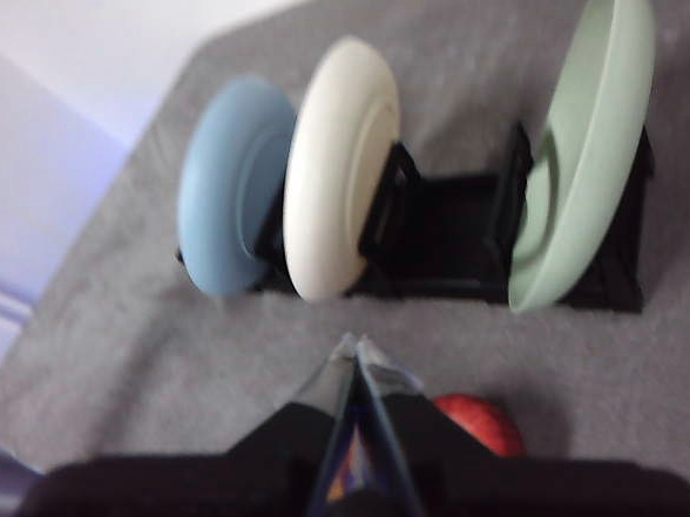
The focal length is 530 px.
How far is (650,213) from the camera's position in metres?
0.36

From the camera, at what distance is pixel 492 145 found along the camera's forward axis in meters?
0.47

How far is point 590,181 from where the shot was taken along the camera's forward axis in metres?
0.22

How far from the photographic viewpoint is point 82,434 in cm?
60.1

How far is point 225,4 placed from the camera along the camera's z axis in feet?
3.14

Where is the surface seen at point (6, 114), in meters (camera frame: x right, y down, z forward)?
(-0.822, -0.351, 1.305)

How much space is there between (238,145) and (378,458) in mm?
368

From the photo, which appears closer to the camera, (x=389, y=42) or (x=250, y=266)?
(x=250, y=266)

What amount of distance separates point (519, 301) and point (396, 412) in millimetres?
245

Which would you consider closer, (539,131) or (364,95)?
(364,95)

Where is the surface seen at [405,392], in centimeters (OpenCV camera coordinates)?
(1.2, 2.6, 10.2)

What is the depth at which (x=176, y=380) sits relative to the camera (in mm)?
555

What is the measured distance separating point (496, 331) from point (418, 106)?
0.922 ft

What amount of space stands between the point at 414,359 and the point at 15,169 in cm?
129.8

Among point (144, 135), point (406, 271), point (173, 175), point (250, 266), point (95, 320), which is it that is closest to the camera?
point (406, 271)

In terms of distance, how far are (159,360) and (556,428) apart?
42.7 cm

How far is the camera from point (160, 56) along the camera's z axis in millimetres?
1144

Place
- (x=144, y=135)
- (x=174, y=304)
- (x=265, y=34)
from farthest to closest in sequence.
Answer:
(x=144, y=135) > (x=265, y=34) > (x=174, y=304)

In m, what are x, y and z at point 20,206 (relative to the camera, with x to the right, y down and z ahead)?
(-0.806, -0.129, 1.340)

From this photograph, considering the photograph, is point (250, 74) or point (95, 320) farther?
point (250, 74)

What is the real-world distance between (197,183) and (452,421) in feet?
1.12

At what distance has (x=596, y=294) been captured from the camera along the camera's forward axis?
333 mm

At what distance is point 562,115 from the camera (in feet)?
1.25
